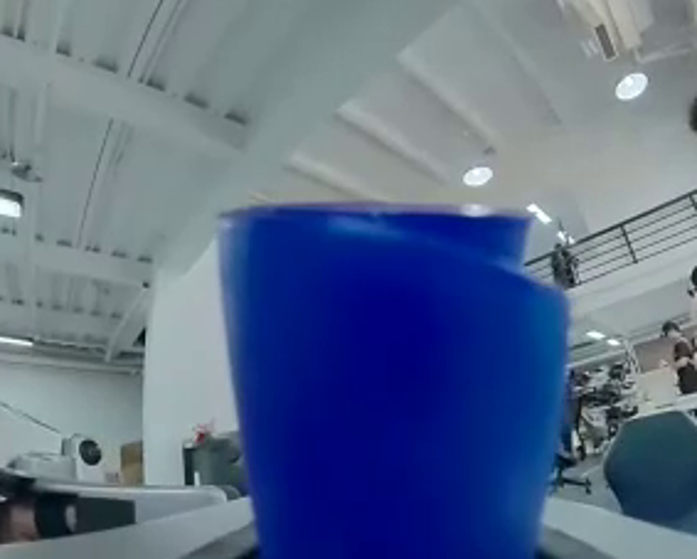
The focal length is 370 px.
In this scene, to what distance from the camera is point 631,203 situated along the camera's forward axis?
17.319 ft

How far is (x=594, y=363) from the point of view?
535.3 cm

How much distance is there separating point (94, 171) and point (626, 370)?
697.6 cm

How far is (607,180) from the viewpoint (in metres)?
5.668

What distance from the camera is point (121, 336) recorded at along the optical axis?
4214 millimetres

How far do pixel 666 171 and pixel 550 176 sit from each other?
2.190 meters

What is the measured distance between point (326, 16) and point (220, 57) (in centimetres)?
55.6

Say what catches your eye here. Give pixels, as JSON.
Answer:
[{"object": "cup", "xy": [395, 437]}]

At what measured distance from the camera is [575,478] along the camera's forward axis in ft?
10.044

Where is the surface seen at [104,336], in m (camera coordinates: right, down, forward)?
(-3.246, 0.710, 4.542)

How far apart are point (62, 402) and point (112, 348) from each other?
3.655 feet

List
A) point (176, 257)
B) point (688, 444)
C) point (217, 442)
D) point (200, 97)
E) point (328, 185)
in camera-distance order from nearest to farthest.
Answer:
1. point (688, 444)
2. point (200, 97)
3. point (217, 442)
4. point (176, 257)
5. point (328, 185)

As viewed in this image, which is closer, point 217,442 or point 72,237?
point 217,442

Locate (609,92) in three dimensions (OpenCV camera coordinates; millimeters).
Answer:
(4425, -3363, 5156)

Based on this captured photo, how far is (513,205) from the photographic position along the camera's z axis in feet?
23.499

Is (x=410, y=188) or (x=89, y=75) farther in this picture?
(x=410, y=188)

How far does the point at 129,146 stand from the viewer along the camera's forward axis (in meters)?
2.031

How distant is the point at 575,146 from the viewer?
20.123ft
